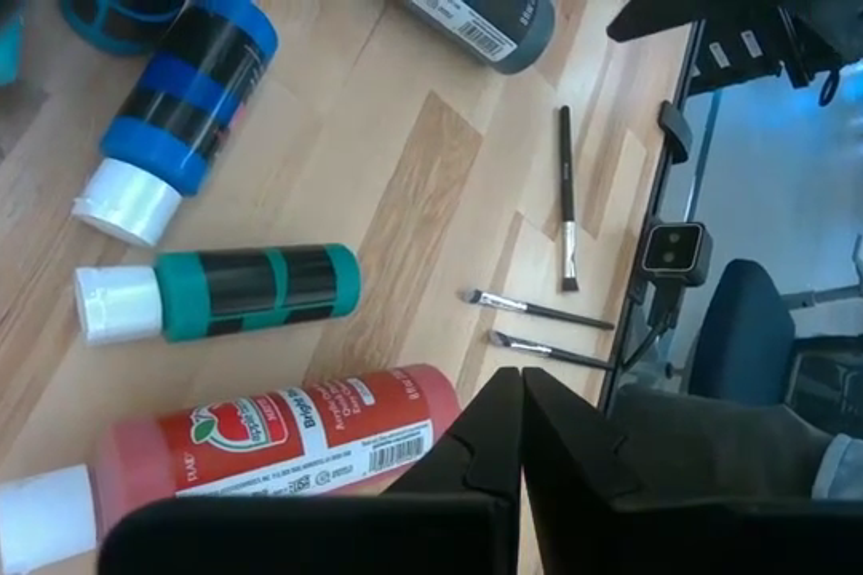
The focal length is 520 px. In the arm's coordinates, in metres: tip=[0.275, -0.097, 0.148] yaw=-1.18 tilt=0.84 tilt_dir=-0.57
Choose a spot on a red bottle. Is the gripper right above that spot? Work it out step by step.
Red bottle: at (274, 440)
Going straight down, the gripper lands at: (261, 360)
Offset right in the picture ≈ -0.009 m (as if seen from straight overhead; perspective puts the point's pixel right of the landing spot)
Offset up in the picture ≈ -0.028 m
Picture right, in the arm's axes = (cos(yaw), sin(yaw)) = (cos(-1.18), sin(-1.18)) = (0.381, -0.925)
Picture up, in the arm's axes = (-sin(yaw), cos(yaw)) = (0.925, 0.381)
Move = offset right * picture right + offset up * picture up = -0.009 * (0.381, -0.925) + (-0.028) * (0.925, 0.381) = (-0.029, -0.002) m
Goal = tip + move = (0.275, -0.097) + (-0.029, -0.002) = (0.246, -0.099) m
Length of the move = sqrt((-0.029)^2 + (-0.002)^2) = 0.029 m
Lined up (within 0.02 m)? 0.029 >= 0.02, so no
